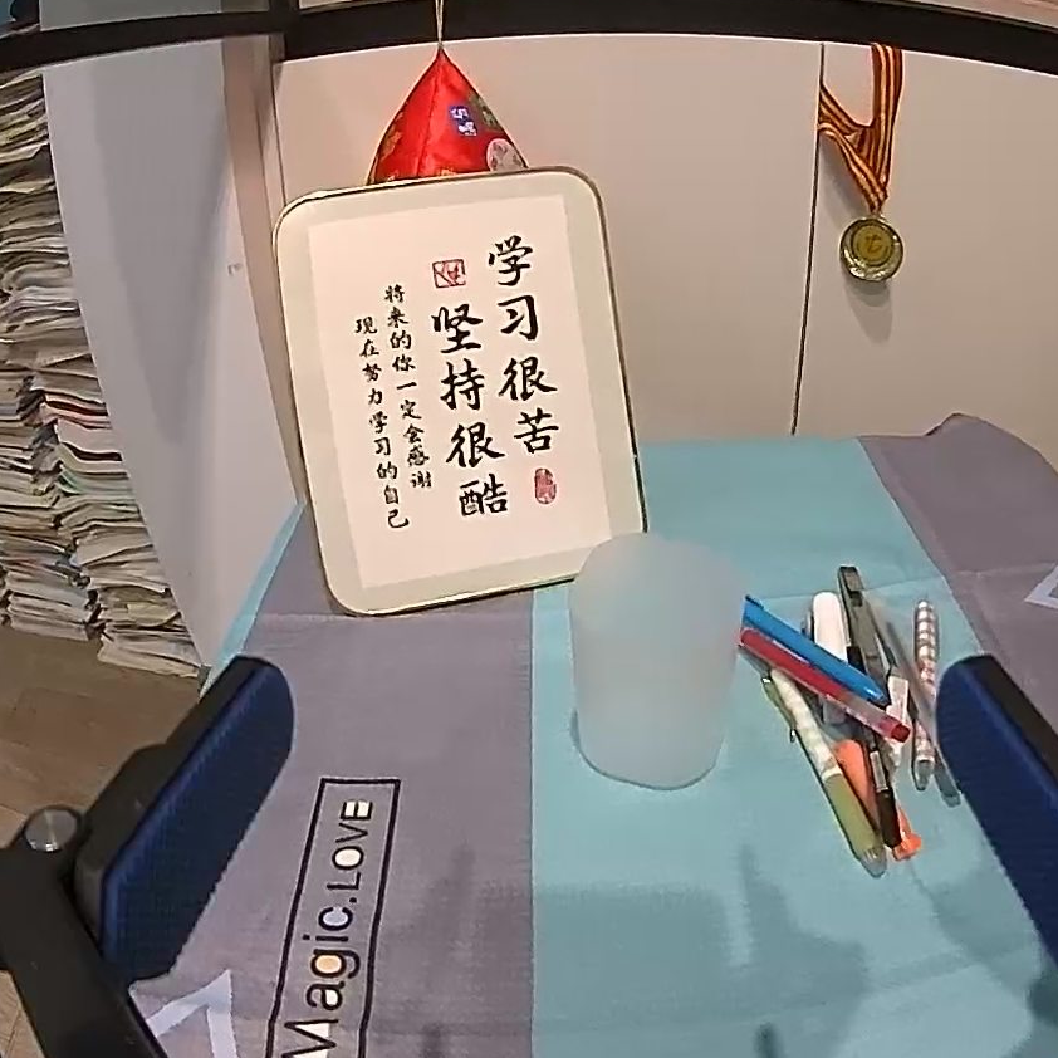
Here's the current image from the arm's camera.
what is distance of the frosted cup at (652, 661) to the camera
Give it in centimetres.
28.4 centimetres
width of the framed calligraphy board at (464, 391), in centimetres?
19.1 centimetres
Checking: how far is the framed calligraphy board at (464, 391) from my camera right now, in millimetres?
428 millimetres
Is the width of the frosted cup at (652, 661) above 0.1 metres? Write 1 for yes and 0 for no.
0
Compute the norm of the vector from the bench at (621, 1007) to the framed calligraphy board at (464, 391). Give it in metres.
0.323 metres
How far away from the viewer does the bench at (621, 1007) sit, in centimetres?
23.1 centimetres
